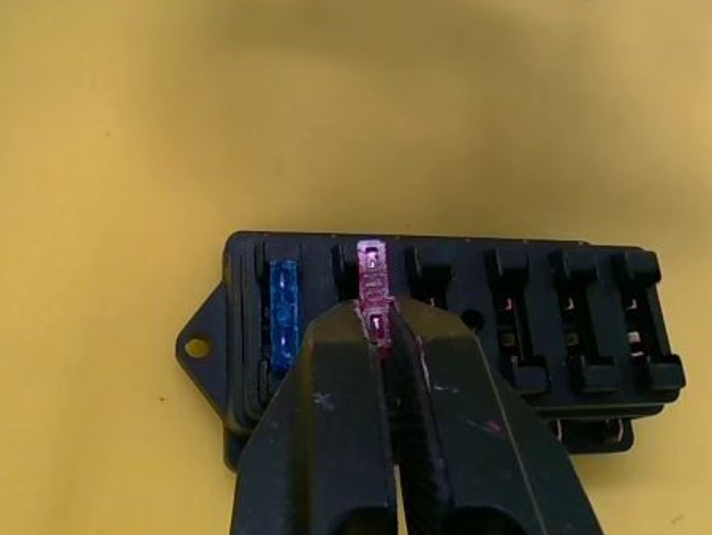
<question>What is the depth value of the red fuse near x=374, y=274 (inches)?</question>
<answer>The distance between the lens and the red fuse near x=374, y=274 is 4.0 inches.</answer>
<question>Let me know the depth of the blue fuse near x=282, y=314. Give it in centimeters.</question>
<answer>The blue fuse near x=282, y=314 has a depth from the camera of 10.8 centimeters.</answer>
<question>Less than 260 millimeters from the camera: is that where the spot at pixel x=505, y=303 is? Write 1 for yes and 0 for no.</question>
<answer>1</answer>
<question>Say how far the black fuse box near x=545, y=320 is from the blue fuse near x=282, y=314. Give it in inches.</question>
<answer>From the black fuse box near x=545, y=320 to the blue fuse near x=282, y=314 it is 2.1 inches.</answer>
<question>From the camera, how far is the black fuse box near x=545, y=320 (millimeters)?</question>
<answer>The black fuse box near x=545, y=320 sits 126 millimeters from the camera.</answer>
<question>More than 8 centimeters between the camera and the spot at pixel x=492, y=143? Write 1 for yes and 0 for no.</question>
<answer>1</answer>
